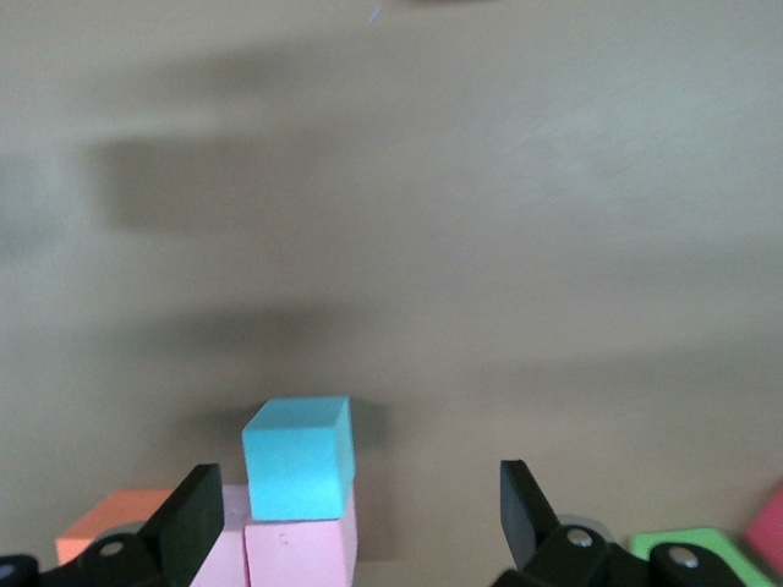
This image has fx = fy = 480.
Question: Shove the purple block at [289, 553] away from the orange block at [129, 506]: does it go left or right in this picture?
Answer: right

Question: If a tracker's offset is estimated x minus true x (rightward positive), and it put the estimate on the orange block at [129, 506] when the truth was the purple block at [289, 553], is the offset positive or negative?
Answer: negative

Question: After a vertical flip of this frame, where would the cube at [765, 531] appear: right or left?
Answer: right

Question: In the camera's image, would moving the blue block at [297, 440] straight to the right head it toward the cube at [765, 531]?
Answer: yes

